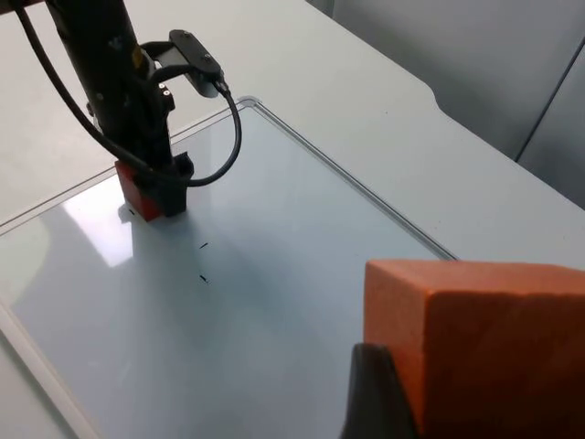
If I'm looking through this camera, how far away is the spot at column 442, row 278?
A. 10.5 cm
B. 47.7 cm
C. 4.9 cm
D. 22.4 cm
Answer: A. 10.5 cm
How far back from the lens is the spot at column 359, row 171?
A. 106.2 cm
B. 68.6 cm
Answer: B. 68.6 cm
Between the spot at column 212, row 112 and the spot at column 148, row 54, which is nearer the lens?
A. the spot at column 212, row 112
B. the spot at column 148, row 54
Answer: B. the spot at column 148, row 54
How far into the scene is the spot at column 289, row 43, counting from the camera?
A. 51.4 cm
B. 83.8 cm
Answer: B. 83.8 cm
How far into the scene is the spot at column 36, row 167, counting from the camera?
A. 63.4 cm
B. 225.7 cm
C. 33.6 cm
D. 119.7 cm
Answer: A. 63.4 cm
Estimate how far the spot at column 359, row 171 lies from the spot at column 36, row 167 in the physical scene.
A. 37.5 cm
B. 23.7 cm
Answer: A. 37.5 cm
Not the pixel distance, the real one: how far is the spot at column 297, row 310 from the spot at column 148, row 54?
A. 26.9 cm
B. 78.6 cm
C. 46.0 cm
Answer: A. 26.9 cm
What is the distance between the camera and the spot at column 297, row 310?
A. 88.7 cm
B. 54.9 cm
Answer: B. 54.9 cm
